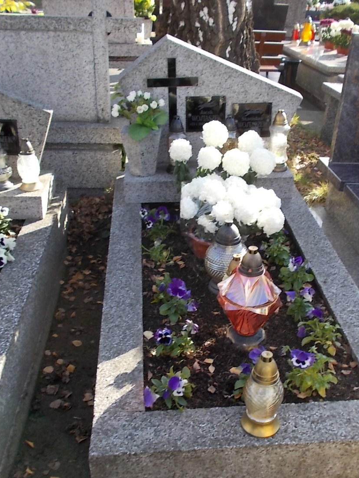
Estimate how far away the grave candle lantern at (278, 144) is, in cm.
258.4
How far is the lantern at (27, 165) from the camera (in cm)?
242.0
